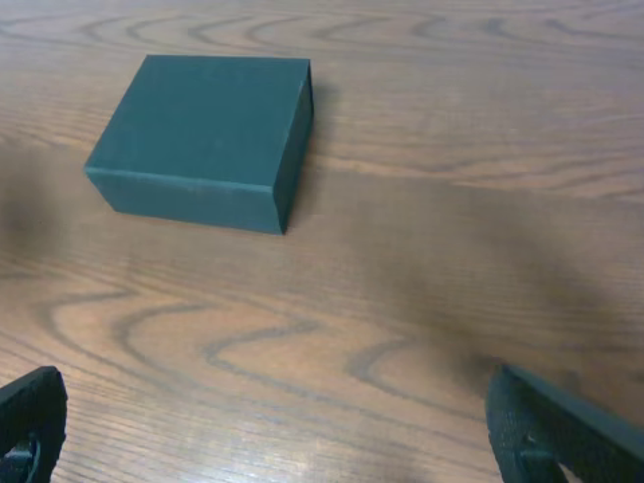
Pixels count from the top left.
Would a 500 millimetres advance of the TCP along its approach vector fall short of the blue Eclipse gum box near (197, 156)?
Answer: no
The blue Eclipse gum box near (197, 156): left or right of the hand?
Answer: left
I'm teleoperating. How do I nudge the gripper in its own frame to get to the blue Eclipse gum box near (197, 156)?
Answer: left 72 millimetres, down 31 millimetres, forward 348 millimetres
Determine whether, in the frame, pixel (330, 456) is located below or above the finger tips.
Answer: below
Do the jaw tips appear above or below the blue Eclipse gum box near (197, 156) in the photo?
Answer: below
